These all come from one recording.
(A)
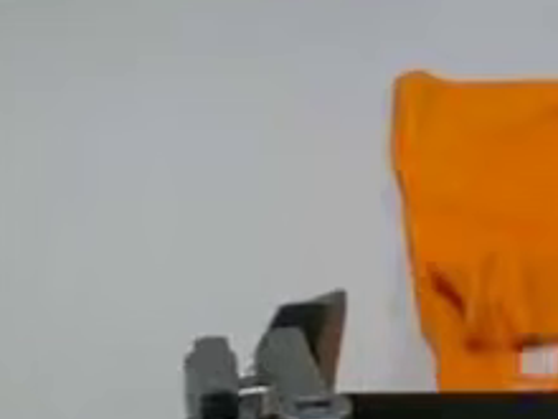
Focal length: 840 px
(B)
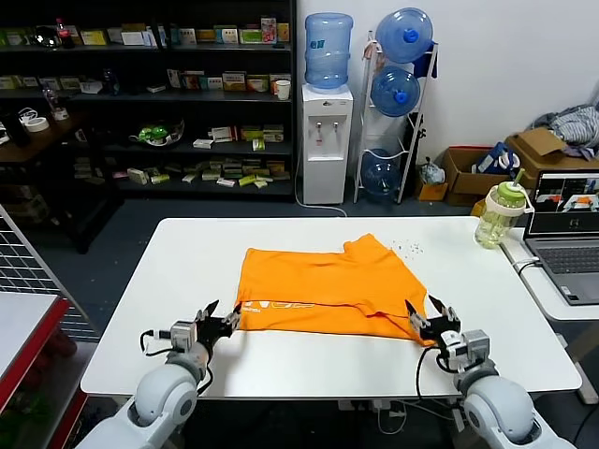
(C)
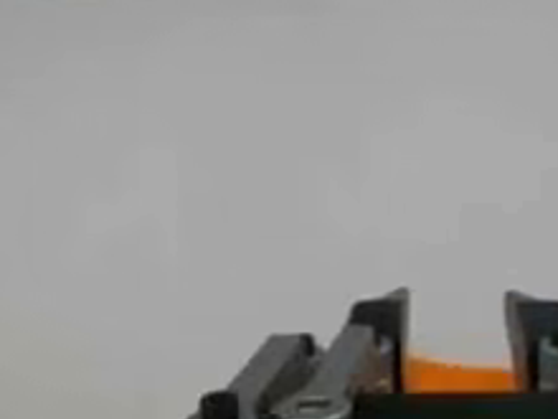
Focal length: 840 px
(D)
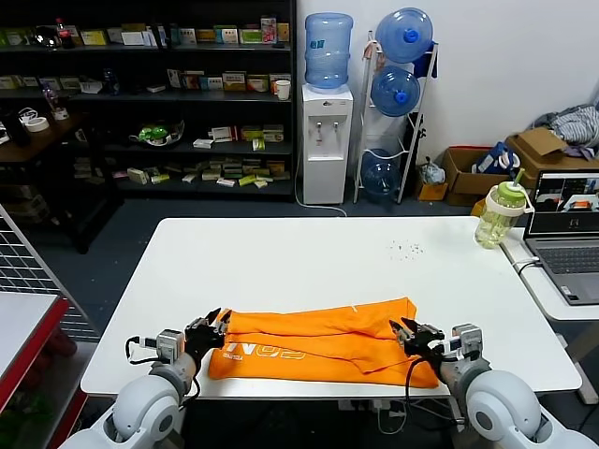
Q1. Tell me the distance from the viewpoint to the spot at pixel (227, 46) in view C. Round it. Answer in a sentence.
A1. The image puts the spot at pixel (227, 46) in view C at a depth of 53 centimetres.

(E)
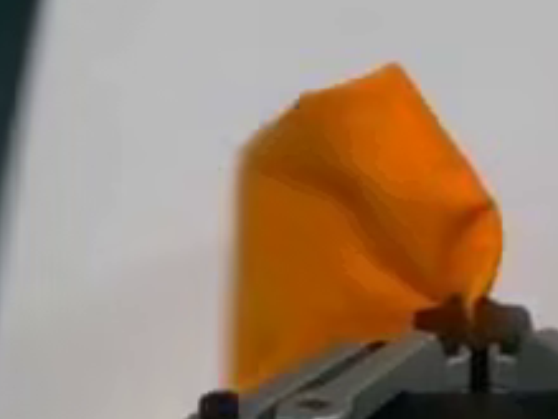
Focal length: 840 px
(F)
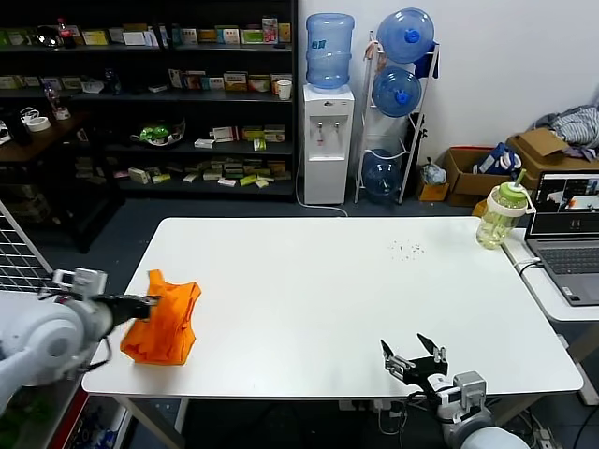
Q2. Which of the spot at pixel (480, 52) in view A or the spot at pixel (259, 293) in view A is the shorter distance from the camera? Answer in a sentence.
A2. The nearer to the camera, of the spot at pixel (480, 52) in view A and the spot at pixel (259, 293) in view A, is the spot at pixel (259, 293) in view A.

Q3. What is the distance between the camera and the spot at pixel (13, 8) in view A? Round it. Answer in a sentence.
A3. The camera is separated from the spot at pixel (13, 8) in view A by 56 centimetres.

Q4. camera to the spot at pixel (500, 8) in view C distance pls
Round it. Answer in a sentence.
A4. The spot at pixel (500, 8) in view C lies at roughly 56 centimetres from the camera.

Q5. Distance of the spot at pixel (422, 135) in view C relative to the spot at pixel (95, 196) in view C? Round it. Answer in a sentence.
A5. The distance separating the spot at pixel (95, 196) in view C and the spot at pixel (422, 135) in view C is roughly 17 centimetres.

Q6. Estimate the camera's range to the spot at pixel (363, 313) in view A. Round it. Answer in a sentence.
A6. The spot at pixel (363, 313) in view A appears at a camera distance of 32 centimetres.

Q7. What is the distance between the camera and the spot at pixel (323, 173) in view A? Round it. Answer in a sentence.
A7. The distance between the lens and the spot at pixel (323, 173) in view A is 40 centimetres.

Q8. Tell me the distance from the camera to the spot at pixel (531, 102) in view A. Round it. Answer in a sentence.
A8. The image puts the spot at pixel (531, 102) in view A at a depth of 43 centimetres.

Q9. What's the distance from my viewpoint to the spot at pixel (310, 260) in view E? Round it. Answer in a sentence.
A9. The camera is separated from the spot at pixel (310, 260) in view E by 27 centimetres.

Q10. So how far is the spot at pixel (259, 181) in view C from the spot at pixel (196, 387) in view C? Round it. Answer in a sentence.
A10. The direct distance between the spot at pixel (259, 181) in view C and the spot at pixel (196, 387) in view C works out to 13 centimetres.

